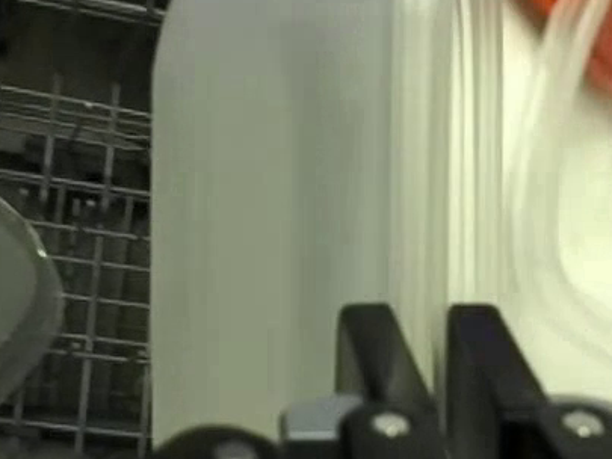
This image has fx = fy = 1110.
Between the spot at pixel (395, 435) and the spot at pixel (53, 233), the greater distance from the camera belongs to the spot at pixel (53, 233).
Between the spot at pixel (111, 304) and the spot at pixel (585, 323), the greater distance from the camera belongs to the spot at pixel (111, 304).
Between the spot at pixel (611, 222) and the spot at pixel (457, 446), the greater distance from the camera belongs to the spot at pixel (611, 222).
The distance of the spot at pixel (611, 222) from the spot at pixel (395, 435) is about 31.7 centimeters.
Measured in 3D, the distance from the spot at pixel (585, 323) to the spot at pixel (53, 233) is 43.6 centimeters.
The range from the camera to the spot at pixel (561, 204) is 42.0 centimeters.
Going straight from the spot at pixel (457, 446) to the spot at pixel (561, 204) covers 27.2 centimeters.
